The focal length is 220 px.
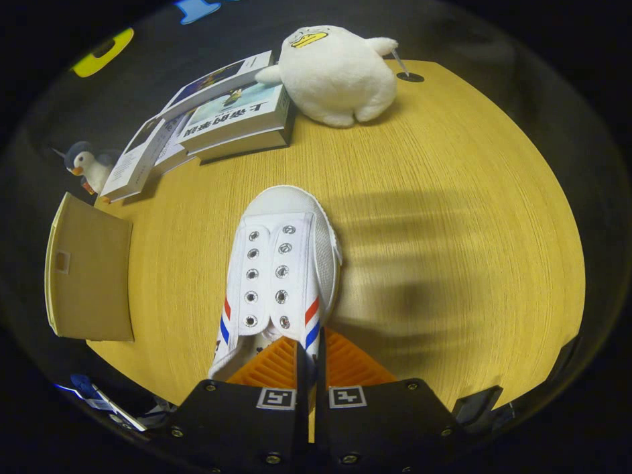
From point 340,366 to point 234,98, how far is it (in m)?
0.395

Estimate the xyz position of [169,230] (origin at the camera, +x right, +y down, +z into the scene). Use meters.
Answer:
(-0.235, -0.014, 0.299)

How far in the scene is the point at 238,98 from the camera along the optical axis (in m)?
0.259

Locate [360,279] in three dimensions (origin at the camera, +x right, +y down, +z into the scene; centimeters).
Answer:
(4.5, 4.8, 21.1)

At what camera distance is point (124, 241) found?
31.4 cm

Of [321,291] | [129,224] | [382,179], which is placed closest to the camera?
[321,291]

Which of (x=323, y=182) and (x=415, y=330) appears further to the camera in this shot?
(x=323, y=182)

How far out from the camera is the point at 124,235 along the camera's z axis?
31.7 centimetres

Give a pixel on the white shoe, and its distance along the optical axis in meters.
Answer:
[282,275], 0.135 meters

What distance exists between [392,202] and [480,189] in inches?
4.70

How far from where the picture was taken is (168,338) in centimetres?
24.3

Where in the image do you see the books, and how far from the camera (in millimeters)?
(232, 118), 236 millimeters

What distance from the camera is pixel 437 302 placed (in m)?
0.184

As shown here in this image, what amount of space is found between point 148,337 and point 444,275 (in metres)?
0.445

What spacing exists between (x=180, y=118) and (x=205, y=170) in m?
0.245

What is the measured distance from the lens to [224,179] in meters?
0.298

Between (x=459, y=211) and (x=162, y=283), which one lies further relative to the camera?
(x=162, y=283)

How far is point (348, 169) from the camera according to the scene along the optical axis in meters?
0.253

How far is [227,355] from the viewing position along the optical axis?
0.112 meters
